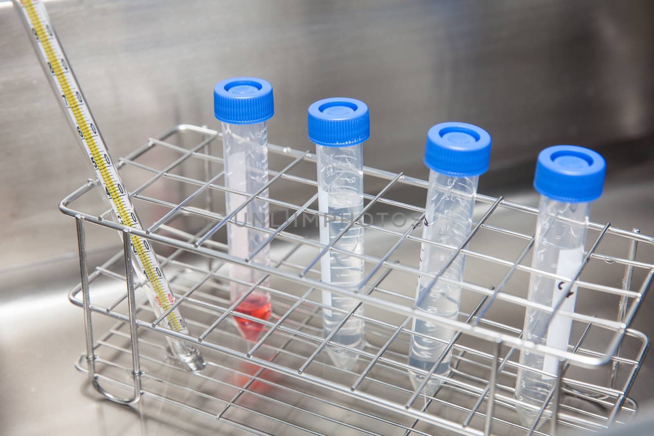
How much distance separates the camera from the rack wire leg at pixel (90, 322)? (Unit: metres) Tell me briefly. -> 0.420 meters.
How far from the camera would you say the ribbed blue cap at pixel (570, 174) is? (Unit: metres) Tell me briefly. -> Somewhere near 0.344 meters.
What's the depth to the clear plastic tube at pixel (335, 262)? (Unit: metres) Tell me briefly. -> Estimated at 0.405 meters.
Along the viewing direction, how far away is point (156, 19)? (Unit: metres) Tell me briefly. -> Roughly 0.457 meters.
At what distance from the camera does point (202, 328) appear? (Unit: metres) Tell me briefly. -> Looks like 0.464 meters.
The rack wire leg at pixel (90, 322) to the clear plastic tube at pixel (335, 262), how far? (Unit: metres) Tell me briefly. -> About 0.100 meters, straight-line.
